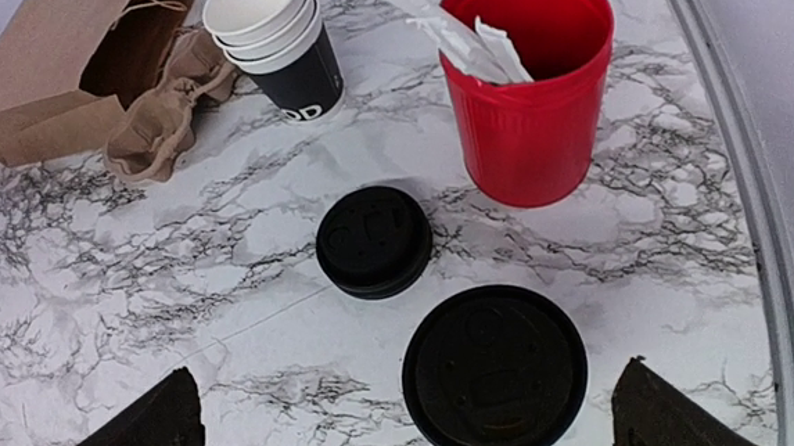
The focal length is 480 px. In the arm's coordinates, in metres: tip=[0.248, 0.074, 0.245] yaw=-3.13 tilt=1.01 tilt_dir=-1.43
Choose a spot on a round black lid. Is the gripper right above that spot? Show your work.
Round black lid: pixel (495, 359)
Going straight down, the gripper lands at: (459, 411)
Error right in the image ≈ 0.017 m
Error up in the image ≈ 0.023 m
Image right, in the arm's axes = (cos(yaw), sin(yaw)) = (cos(-3.13), sin(-3.13)) = (-1.000, -0.012)
Image up, in the arm's axes = (-sin(yaw), cos(yaw)) = (0.012, -1.000)
Move = error right * image right + error up * image up = 0.017 * (-1.000, -0.012) + 0.023 * (0.012, -1.000) = (-0.017, -0.023) m
Goal = tip + move = (0.248, 0.074) + (-0.017, -0.023) = (0.231, 0.051) m
Length of the move = sqrt((-0.017)^2 + (-0.023)^2) = 0.029 m
Lined up (within 0.02 m)? 0.029 >= 0.02, so no
